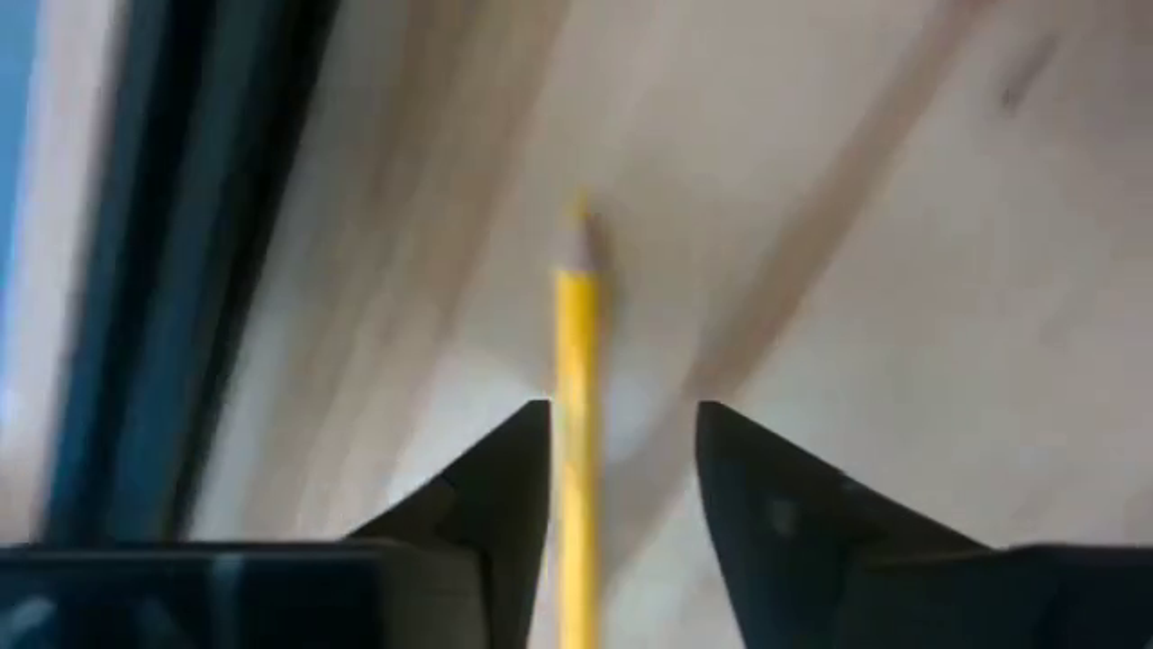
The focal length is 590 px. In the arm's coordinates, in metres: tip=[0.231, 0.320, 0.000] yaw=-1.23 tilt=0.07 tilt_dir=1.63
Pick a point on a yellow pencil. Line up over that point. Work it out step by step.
Yellow pencil: at (577, 343)
Going straight down, the gripper lands at: (633, 409)
Error right in the image ~ -0.011 m
Error up in the image ~ 0.014 m
Image right, in the arm's axes = (cos(yaw), sin(yaw)) = (cos(-1.23), sin(-1.23)) = (0.334, -0.942)
Image up, in the arm's axes = (-sin(yaw), cos(yaw)) = (0.942, 0.334)
Move = error right * image right + error up * image up = -0.011 * (0.334, -0.942) + 0.014 * (0.942, 0.334) = (0.010, 0.015) m
New position = tip + move = (0.231, 0.320) + (0.010, 0.015) = (0.241, 0.335) m
Length of the move = sqrt(0.010**2 + 0.015**2) = 0.018 m
Lined up before the move (within 0.02 m)? 0.018 < 0.02, so yes
